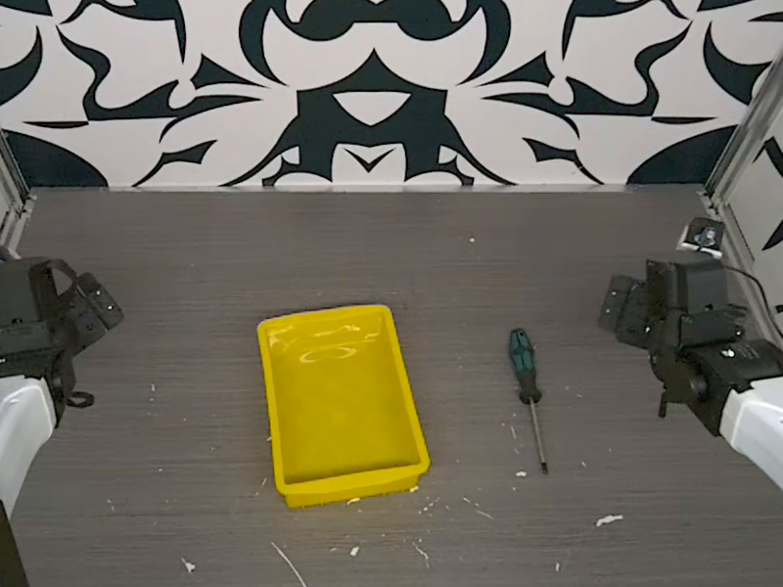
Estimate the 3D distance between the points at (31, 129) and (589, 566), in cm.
101.9
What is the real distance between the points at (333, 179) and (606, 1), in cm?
49.9
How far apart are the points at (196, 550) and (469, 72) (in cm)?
76.5
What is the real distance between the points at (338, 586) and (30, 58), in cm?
83.8
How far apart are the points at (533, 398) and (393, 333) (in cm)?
20.3
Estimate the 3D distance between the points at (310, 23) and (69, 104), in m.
0.40
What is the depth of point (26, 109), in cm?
115.7
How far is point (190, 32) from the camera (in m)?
1.06
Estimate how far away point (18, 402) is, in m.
0.58
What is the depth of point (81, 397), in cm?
76.5
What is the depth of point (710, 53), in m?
1.09
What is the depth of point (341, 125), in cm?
118.0
